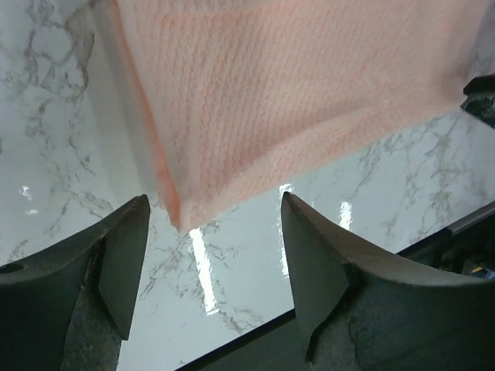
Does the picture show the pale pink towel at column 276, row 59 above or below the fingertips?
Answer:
The pale pink towel at column 276, row 59 appears above the fingertips in the picture.
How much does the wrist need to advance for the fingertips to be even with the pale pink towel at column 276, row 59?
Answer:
Around 8.2 centimeters forward.
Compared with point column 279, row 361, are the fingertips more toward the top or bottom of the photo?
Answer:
The fingertips are nearer the top of the photo than point column 279, row 361.
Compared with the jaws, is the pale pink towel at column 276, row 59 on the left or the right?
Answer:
From what I can see, right.
